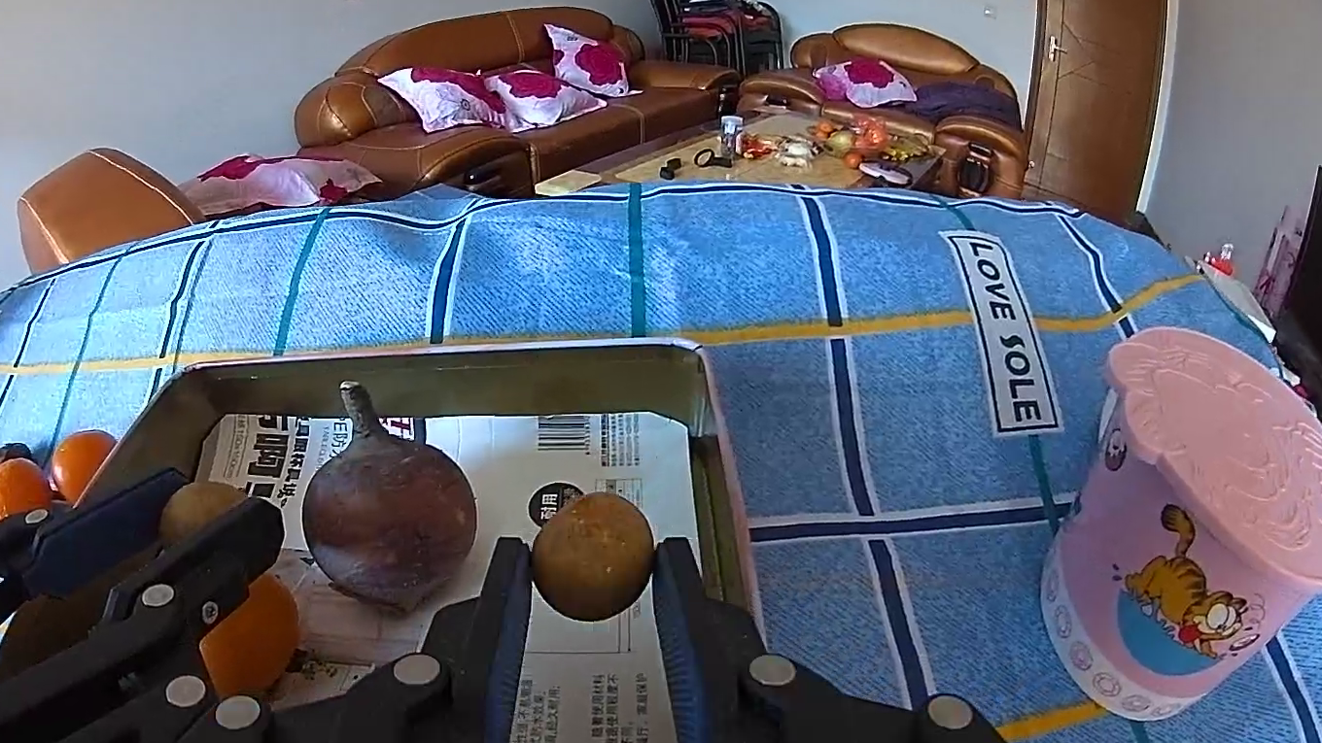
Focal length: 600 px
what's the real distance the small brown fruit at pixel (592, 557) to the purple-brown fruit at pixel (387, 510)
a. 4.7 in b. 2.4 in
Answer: b
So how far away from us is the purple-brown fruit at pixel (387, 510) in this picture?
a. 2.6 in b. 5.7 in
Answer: b
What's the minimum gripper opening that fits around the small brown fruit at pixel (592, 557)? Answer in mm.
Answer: 26 mm
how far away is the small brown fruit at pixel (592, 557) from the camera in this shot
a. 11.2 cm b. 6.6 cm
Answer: a
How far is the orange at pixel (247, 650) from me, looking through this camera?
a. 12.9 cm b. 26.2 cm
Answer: a
